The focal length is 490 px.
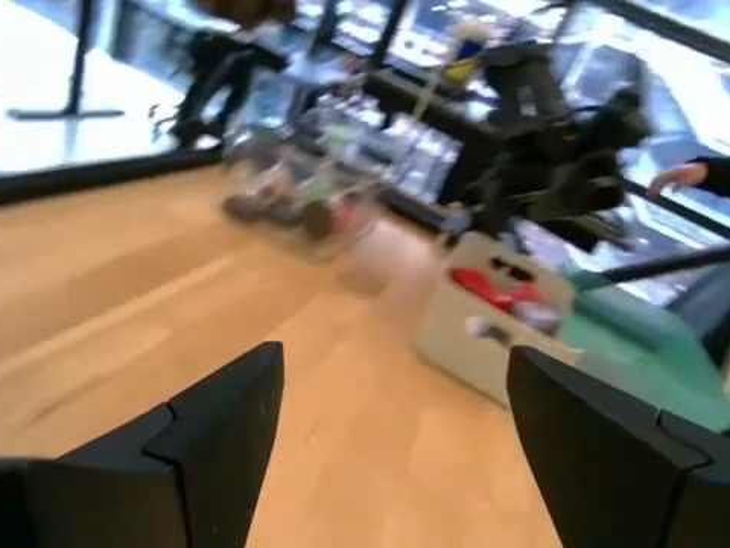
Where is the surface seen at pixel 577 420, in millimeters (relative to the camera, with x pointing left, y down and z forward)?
(-34, 23, 79)

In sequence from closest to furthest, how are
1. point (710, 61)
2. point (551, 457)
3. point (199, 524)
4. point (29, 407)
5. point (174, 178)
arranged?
point (199, 524)
point (551, 457)
point (29, 407)
point (174, 178)
point (710, 61)

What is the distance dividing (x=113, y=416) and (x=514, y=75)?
2.531 feet

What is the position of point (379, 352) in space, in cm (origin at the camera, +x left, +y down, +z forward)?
(-1.3, 7.1, 44.5)

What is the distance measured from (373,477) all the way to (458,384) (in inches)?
6.32

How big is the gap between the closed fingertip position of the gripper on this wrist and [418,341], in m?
0.360

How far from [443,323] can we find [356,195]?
9.91 inches

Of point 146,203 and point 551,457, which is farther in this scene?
point 146,203

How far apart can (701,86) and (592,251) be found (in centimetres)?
201.8

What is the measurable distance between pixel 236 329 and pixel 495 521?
0.764 feet

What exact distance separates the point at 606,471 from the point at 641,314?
2.469 ft

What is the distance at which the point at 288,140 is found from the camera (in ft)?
1.774

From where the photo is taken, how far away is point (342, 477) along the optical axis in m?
0.308

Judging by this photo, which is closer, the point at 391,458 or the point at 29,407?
the point at 29,407

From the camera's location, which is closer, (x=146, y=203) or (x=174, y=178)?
(x=146, y=203)

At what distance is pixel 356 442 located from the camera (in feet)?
1.111

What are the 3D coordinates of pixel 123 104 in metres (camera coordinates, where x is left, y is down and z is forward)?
(1.582, -1.112, 3.166)

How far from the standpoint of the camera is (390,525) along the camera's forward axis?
291 mm

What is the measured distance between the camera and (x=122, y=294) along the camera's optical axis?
14.49 inches

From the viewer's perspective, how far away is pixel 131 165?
52.4 cm

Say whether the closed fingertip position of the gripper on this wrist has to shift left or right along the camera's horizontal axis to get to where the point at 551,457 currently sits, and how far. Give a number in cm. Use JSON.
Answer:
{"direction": "right", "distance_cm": 2.7}

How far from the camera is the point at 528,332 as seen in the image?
42.1 centimetres

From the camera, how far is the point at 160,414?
6.9 cm

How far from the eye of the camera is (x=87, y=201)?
45.5 cm

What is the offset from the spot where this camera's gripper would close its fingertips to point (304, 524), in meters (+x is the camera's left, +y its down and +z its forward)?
(0.040, 0.119, 0.160)

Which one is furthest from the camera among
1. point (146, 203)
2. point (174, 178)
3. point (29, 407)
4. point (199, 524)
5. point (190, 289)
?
point (174, 178)

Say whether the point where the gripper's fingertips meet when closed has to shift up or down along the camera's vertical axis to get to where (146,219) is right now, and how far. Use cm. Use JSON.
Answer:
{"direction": "up", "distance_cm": 7.3}
